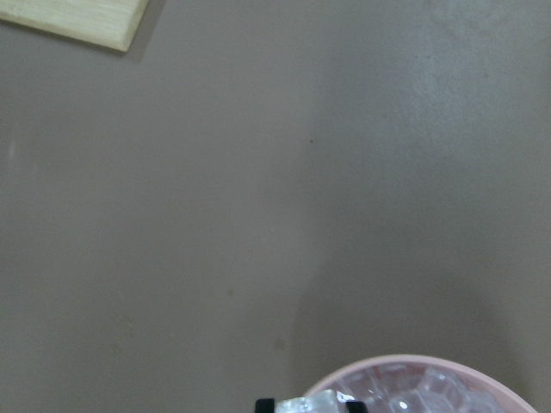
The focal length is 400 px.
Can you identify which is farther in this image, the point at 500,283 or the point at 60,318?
the point at 60,318

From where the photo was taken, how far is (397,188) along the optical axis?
37.3 cm

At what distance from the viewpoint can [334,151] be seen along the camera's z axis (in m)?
0.388

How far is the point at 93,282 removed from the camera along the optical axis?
1.325 ft

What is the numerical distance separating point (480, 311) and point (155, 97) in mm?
380

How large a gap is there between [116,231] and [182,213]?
72mm

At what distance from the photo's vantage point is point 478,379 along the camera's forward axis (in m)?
0.254

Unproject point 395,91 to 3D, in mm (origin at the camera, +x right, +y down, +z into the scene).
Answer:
(116, -111, 388)

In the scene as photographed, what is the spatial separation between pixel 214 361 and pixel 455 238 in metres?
0.248

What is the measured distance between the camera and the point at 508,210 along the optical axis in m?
0.355

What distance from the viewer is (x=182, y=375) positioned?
0.374 metres

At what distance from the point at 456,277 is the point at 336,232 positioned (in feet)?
0.368

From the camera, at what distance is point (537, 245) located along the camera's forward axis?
0.346 m

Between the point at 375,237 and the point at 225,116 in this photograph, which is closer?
the point at 375,237

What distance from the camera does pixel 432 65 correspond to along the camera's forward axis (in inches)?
15.23

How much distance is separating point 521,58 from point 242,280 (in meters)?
0.338

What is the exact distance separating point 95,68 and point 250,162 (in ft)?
0.702

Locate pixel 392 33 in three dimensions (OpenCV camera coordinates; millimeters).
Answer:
(116, -172, 399)

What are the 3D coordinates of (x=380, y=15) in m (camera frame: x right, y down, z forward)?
(0.105, -0.194, 0.404)

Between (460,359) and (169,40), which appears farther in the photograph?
(169,40)

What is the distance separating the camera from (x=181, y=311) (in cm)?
38.5

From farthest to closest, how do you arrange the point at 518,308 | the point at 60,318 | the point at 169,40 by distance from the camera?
the point at 169,40
the point at 60,318
the point at 518,308

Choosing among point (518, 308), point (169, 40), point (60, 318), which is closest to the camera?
point (518, 308)
